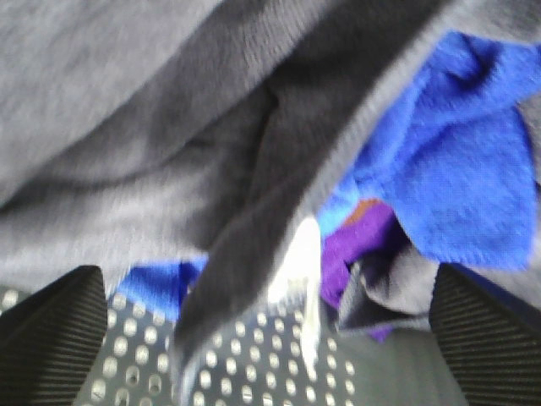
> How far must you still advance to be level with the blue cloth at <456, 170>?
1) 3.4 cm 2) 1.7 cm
1)
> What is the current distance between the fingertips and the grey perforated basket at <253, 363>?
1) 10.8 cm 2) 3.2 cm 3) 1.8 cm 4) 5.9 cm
1)
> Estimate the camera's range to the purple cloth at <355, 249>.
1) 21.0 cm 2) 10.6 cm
1)
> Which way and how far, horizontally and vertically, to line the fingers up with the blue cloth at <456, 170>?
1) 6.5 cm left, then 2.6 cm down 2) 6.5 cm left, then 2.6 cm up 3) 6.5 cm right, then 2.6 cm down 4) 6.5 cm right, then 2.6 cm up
4)
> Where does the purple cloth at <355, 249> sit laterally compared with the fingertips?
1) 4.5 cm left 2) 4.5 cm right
2)
